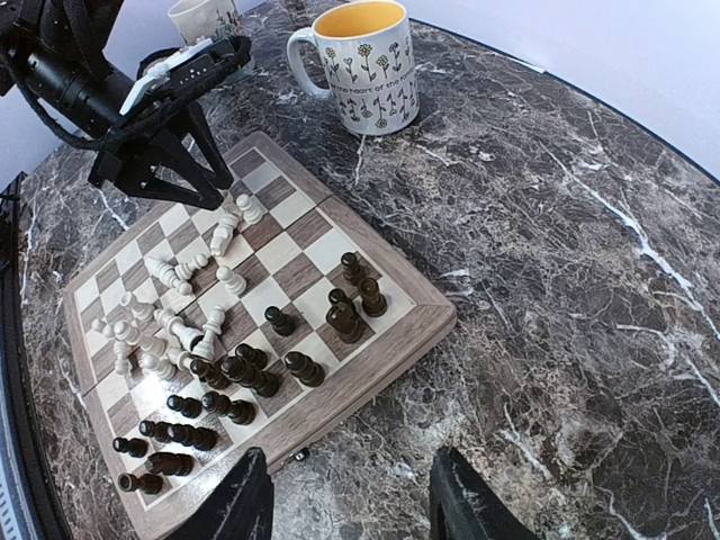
[request] What vertical correction in the tool frame aligns the tool tip with the mug near (361,38)? Use centimetres.
[reply] I'd say 13.9 centimeters up.
[request] Where does the white pawn near (236,284) sit laterally compared with the fingertips? Use centimetres.
[reply] 8.6 centimeters left, approximately.
[request] What's the z-distance of the mug near (361,38) from the camera? Use centimetres.
[reply] Depth: 27.6 centimeters.
[request] tool tip to the board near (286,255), distance please
Use centimetres.
[reply] 21.9 centimeters.
[request] Question for the scene: gripper goes 30 centimeters ahead in its facing direction — is the white pawn near (236,284) still beyond it? Yes or no?
[reply] No.
[request] State the lateral offset of the mug near (361,38) with respect to the gripper tips. Use centimetres.
[reply] 0.8 centimeters right, roughly.
